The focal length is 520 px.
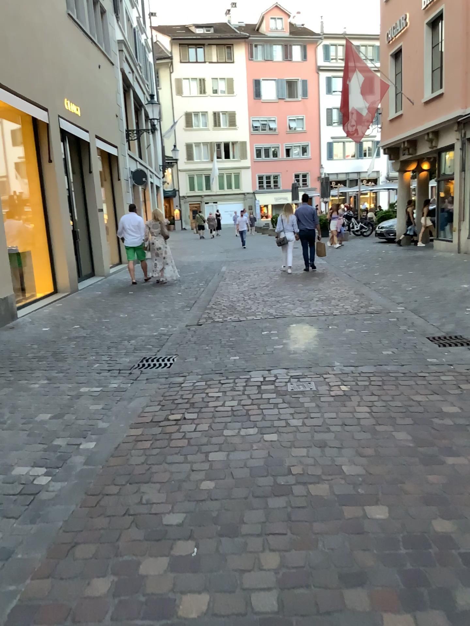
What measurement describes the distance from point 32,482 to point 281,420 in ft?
5.03

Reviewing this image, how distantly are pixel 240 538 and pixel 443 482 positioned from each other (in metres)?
1.03

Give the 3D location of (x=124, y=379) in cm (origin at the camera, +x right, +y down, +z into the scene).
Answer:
(-95, 64, 451)

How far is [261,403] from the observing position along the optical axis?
147 inches

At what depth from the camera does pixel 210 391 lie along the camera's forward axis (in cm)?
407

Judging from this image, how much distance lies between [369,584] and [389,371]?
8.48 feet

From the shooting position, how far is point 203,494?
255 cm

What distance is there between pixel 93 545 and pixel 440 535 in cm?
144

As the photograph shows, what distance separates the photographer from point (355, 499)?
7.87 feet

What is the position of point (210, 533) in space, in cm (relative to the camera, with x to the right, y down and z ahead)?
(-10, 97, 222)

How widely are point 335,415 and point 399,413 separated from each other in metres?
0.41

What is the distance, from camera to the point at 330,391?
388 cm

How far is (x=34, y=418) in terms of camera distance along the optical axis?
146 inches

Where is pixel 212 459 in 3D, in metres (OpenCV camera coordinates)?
(-0.12, 0.86, 2.91)

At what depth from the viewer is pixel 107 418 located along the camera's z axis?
3666mm

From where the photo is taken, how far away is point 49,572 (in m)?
2.06

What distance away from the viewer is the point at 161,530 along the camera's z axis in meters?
2.28
